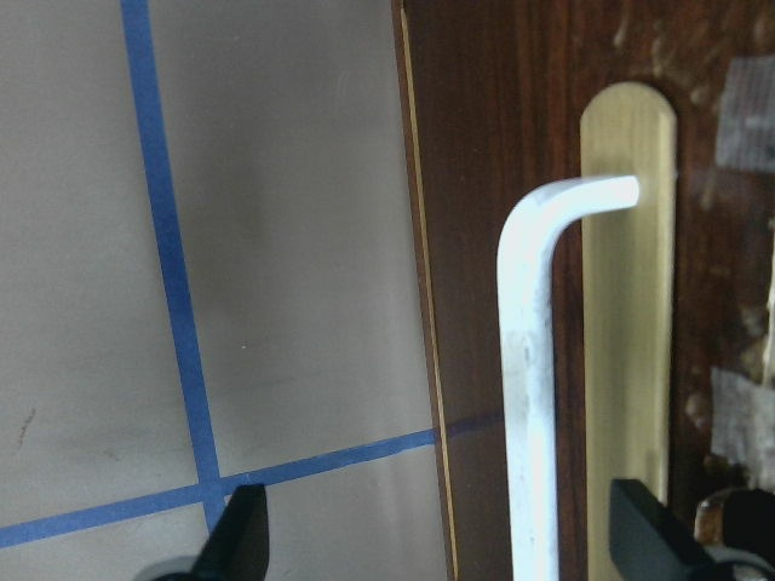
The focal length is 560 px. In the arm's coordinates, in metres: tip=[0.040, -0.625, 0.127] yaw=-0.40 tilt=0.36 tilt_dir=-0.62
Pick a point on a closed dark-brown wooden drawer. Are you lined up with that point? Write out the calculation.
Closed dark-brown wooden drawer: pixel (484, 145)
Spot straight below the gripper: (326, 361)
Gap right in the image: about 0.044 m
Gap up in the image: about 0.100 m
Image right, in the arm's axes = (cos(yaw), sin(yaw)) = (cos(-0.40), sin(-0.40)) = (0.921, -0.389)
Image up, in the arm's axes = (-sin(yaw), cos(yaw)) = (0.389, 0.921)
Move = gap right * image right + gap up * image up = 0.044 * (0.921, -0.389) + 0.100 * (0.389, 0.921) = (0.079, 0.075) m
Target = tip + move = (0.040, -0.625) + (0.079, 0.075) = (0.119, -0.550) m
Distance to move = sqrt(0.079^2 + 0.075^2) = 0.109 m
Lined up (within 0.02 m)? 0.109 >= 0.02, so no
